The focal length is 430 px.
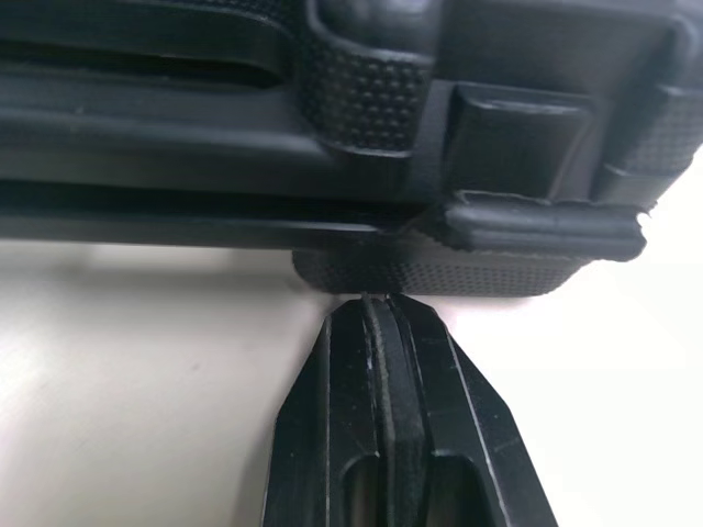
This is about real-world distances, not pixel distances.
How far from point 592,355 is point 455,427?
0.063m

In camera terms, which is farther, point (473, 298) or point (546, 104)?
point (473, 298)

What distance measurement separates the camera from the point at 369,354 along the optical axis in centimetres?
6.8

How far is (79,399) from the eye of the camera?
0.266 feet

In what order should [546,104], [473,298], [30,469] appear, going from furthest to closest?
1. [473,298]
2. [30,469]
3. [546,104]

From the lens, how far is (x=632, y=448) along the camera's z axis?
90 millimetres

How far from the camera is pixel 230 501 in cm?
7.5

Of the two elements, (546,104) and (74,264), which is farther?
(74,264)

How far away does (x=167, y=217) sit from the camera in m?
0.061

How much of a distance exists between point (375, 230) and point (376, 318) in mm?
18

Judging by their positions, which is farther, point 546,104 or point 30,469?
point 30,469

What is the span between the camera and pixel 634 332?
4.22 inches

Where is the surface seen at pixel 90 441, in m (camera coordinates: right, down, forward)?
(-0.047, 0.032, 0.078)

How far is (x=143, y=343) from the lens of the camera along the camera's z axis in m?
0.088

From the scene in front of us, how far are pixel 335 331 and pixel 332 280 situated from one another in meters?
0.017

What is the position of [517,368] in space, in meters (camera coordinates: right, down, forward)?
(0.038, 0.024, 0.098)

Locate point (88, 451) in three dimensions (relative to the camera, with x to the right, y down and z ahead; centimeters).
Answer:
(-4.7, 3.4, 7.7)

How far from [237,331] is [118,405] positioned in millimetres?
26

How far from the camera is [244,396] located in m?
0.084

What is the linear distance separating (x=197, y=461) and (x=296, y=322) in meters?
0.032

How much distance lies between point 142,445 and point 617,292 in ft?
0.383

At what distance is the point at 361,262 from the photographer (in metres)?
0.082

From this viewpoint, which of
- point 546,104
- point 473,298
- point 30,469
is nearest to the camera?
point 546,104
